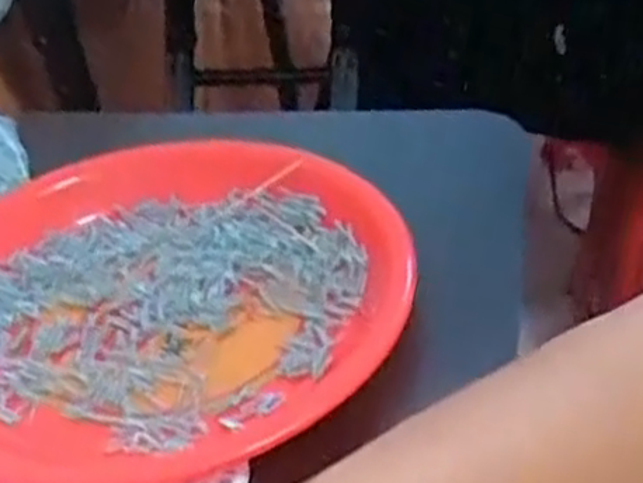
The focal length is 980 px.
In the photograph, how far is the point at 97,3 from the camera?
0.868m

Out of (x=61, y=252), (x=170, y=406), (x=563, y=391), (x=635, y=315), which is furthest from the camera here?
(x=61, y=252)

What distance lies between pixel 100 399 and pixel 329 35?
579 millimetres

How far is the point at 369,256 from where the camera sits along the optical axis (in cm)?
45.1

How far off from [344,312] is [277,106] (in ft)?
1.867

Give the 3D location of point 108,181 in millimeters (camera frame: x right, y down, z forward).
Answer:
(-115, -32, 541)

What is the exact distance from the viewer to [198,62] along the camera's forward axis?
0.924 metres

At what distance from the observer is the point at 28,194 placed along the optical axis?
52.8 centimetres

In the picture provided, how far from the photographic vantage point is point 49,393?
1.384 ft

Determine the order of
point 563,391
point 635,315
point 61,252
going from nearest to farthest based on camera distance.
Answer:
1. point 563,391
2. point 635,315
3. point 61,252

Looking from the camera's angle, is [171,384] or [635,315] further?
[171,384]

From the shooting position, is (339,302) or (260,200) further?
(260,200)

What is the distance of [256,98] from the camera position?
967 millimetres

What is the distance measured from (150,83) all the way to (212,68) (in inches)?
2.48

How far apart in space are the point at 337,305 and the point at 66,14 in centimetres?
54.0

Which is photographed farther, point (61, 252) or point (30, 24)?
point (30, 24)

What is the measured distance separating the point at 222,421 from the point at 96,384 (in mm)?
62

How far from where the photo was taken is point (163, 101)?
96.0 cm

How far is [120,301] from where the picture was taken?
46.1 cm

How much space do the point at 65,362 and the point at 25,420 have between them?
3.5 cm

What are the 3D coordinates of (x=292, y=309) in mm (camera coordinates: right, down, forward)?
(-13, 31, 448)

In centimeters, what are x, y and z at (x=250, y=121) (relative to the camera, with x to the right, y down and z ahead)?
(-7.0, -11.9, 99.2)

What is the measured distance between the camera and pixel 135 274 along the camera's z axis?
47.7 centimetres
